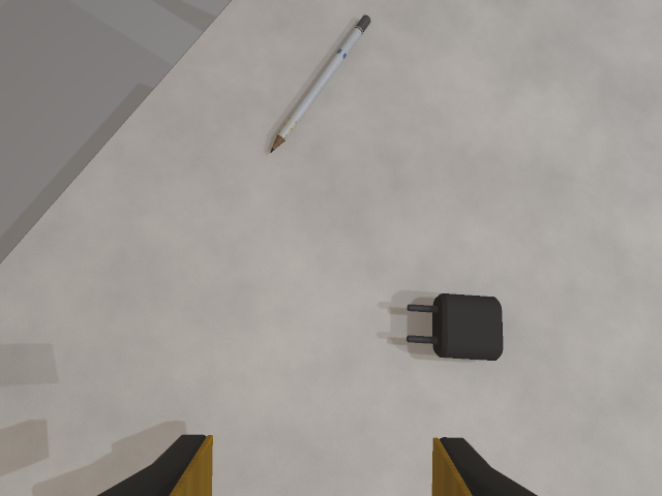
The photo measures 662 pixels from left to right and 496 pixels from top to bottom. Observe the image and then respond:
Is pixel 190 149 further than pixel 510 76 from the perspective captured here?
No

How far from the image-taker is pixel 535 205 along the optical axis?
0.29 metres

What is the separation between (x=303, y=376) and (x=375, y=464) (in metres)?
0.07

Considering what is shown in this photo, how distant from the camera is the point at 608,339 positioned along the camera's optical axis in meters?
0.28

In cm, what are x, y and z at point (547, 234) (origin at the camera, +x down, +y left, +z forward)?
(-1.0, -15.1, 28.9)

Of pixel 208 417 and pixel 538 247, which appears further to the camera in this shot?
pixel 538 247

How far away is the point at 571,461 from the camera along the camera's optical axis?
0.26 m

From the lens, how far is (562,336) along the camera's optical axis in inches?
10.77

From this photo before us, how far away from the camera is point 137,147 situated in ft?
0.93

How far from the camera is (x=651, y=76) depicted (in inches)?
12.81

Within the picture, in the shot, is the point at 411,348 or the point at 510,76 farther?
the point at 510,76

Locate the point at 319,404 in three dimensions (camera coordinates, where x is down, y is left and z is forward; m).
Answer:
(0.096, 0.007, 0.253)

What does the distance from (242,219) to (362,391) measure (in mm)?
134

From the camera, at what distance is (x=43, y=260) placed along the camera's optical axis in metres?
0.26

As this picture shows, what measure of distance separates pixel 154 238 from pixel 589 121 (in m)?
0.32

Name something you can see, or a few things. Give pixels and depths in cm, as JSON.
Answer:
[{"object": "pen", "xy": [321, 82], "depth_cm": 29.6}, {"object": "plug", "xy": [463, 327], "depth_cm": 24.6}]

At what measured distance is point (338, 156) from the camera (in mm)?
292

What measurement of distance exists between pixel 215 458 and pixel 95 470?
6.7cm
